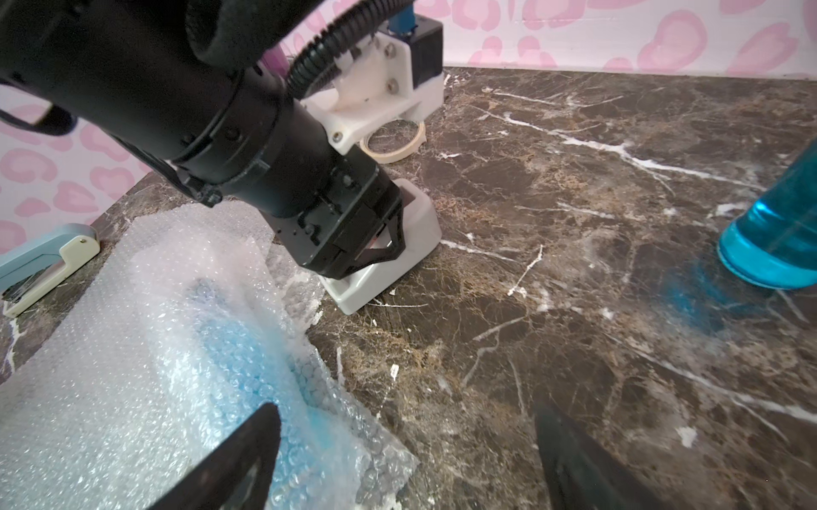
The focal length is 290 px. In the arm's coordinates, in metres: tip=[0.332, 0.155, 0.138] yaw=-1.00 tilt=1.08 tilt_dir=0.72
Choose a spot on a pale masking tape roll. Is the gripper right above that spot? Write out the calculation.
Pale masking tape roll: pixel (398, 154)
Going straight down, the gripper lands at: (459, 443)
Gap right in the image ≈ -0.046 m
Gap up in the image ≈ 0.291 m
Image right, in the arm's axes = (cos(yaw), sin(yaw)) = (cos(-1.00), sin(-1.00)) = (0.540, -0.841)
Image up, in the arm's axes = (-sin(yaw), cos(yaw)) = (0.841, 0.540)
Move = gap right × image right + gap up × image up = -0.046 × (0.540, -0.841) + 0.291 × (0.841, 0.540) = (0.220, 0.196) m
New position = tip + move = (0.332, 0.155) + (0.220, 0.196) = (0.552, 0.351) m
Length of the move = √(0.220² + 0.196²) = 0.295 m
Lined up (within 0.02 m)? 0.295 ≥ 0.02, so no
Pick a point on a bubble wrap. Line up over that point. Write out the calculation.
Bubble wrap: pixel (140, 385)
Going straight down, the gripper lands at: (459, 443)
Gap right in the image ≈ -0.325 m
Gap up in the image ≈ 0.051 m
Image right, in the arm's axes = (cos(yaw), sin(yaw)) = (cos(-1.00), sin(-1.00)) = (0.540, -0.841)
Image up, in the arm's axes = (-sin(yaw), cos(yaw)) = (0.841, 0.540)
Move = gap right × image right + gap up × image up = -0.325 × (0.540, -0.841) + 0.051 × (0.841, 0.540) = (-0.133, 0.301) m
New position = tip + move = (0.332, 0.155) + (-0.133, 0.301) = (0.199, 0.456) m
Length of the move = √((-0.133)² + 0.301²) = 0.329 m
Lined up already (within 0.02 m)? 0.329 ≥ 0.02, so no
